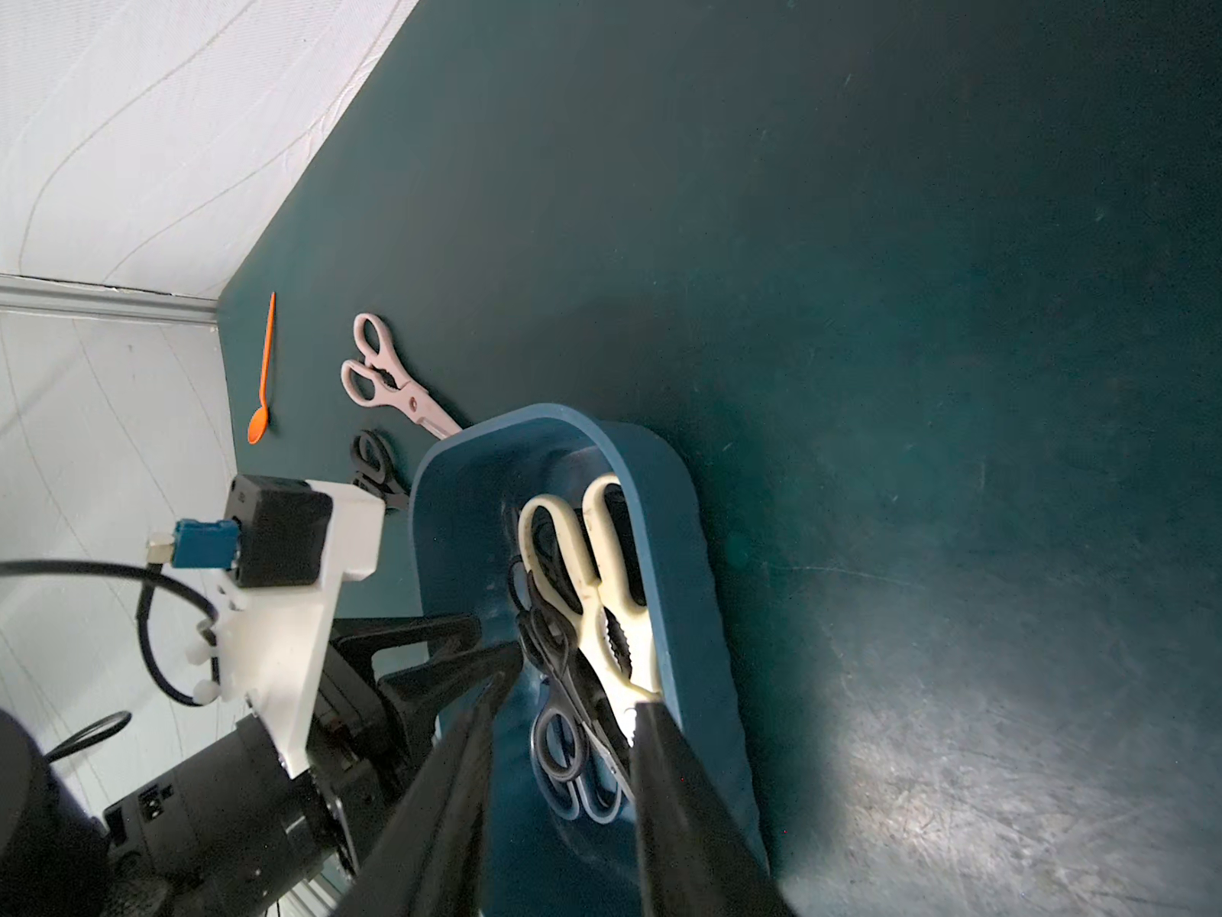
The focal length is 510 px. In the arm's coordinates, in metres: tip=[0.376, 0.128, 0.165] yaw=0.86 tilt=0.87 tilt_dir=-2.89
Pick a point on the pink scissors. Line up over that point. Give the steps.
Pink scissors: at (401, 393)
Spot straight below the gripper: (540, 744)
Error right in the picture: about -0.288 m
Error up in the picture: about 0.088 m
Picture right, in the arm's axes = (cos(yaw), sin(yaw)) = (cos(0.86), sin(0.86)) = (0.652, 0.758)
Picture up, in the arm's axes = (-sin(yaw), cos(yaw)) = (-0.758, 0.652)
Move = error right * picture right + error up * picture up = -0.288 * (0.652, 0.758) + 0.088 * (-0.758, 0.652) = (-0.254, -0.161) m
Target = tip + move = (0.376, 0.128) + (-0.254, -0.161) = (0.122, -0.033) m
Distance to move = sqrt((-0.254)^2 + (-0.161)^2) = 0.301 m
Lined up before moving (within 0.02 m)? 0.301 >= 0.02, so no
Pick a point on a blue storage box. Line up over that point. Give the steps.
Blue storage box: at (558, 867)
Spot straight below the gripper: (540, 744)
Error right in the picture: about -0.124 m, ignoring height (the point only appears right of the landing spot because of the viewpoint)
Error up in the picture: about -0.167 m
Picture right, in the arm's axes = (cos(yaw), sin(yaw)) = (cos(0.86), sin(0.86)) = (0.652, 0.758)
Picture up, in the arm's axes = (-sin(yaw), cos(yaw)) = (-0.758, 0.652)
Move = error right * picture right + error up * picture up = -0.124 * (0.652, 0.758) + (-0.167) * (-0.758, 0.652) = (0.046, -0.203) m
Target = tip + move = (0.376, 0.128) + (0.046, -0.203) = (0.422, -0.075) m
Distance to move = sqrt(0.046^2 + (-0.203)^2) = 0.208 m
Lined up before moving (within 0.02 m)? 0.208 >= 0.02, so no
